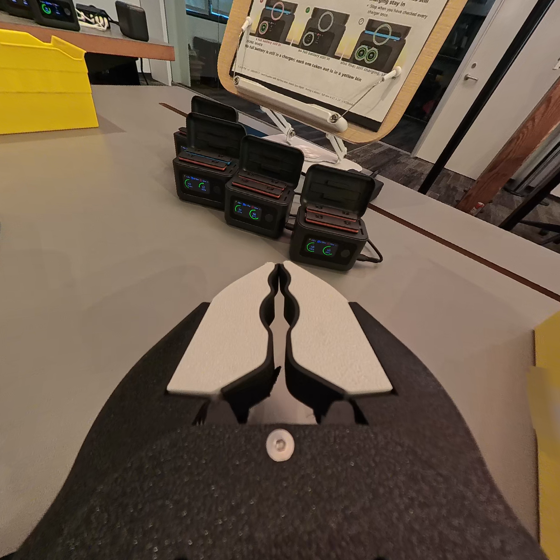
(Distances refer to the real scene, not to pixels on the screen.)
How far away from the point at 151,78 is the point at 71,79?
4406 millimetres

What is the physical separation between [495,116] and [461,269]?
374.6cm

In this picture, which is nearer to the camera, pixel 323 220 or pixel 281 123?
pixel 323 220

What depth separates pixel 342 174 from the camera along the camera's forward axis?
0.252 metres

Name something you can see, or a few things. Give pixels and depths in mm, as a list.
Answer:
- instruction board (327, 54): 338 mm
- grey table (91, 242): 234 mm

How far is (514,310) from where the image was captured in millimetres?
284

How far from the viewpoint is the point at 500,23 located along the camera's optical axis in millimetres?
2367

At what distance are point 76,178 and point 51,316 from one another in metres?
0.222

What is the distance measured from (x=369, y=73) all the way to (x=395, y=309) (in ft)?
1.048

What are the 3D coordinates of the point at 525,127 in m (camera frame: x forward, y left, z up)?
(1.734, -1.812, 1.125)

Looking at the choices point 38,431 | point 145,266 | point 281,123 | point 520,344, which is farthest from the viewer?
point 281,123

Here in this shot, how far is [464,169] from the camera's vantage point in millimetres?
3089

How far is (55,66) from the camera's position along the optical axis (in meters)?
0.337

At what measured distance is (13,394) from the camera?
0.461 ft

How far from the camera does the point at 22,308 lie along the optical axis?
0.579 feet

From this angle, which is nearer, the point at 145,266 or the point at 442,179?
the point at 145,266

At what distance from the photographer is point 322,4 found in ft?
1.088

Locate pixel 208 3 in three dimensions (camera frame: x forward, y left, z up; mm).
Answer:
(3521, 1064, 4137)
